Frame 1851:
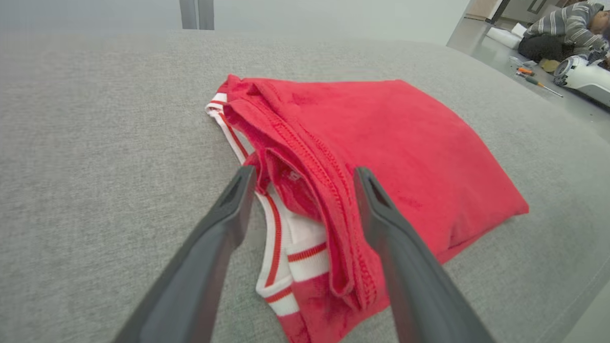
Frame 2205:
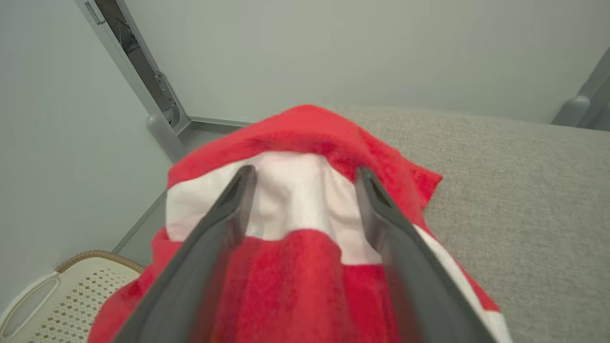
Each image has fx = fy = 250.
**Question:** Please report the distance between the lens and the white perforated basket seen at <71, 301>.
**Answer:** Maybe 42.8 centimetres.

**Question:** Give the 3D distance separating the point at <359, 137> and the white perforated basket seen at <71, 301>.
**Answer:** Straight line: 60.5 centimetres.

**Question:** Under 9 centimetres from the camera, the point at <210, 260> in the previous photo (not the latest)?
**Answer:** yes

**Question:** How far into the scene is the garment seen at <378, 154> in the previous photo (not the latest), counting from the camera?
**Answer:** Depth: 16.6 centimetres.

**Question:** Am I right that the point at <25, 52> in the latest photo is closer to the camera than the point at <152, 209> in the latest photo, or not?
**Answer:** yes

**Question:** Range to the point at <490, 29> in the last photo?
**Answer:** Roughly 40.0 centimetres.

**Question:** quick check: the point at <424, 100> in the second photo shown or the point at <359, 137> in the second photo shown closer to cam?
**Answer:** That's the point at <359, 137> in the second photo shown.

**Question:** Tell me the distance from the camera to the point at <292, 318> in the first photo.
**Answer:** It's roughly 12.1 centimetres from the lens.

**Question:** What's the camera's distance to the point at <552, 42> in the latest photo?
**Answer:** The point at <552, 42> in the latest photo sits about 38.5 centimetres away.

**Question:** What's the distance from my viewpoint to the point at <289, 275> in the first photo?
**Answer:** Roughly 12.7 centimetres.

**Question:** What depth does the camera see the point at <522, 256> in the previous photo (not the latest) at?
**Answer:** 19.4 centimetres from the camera.

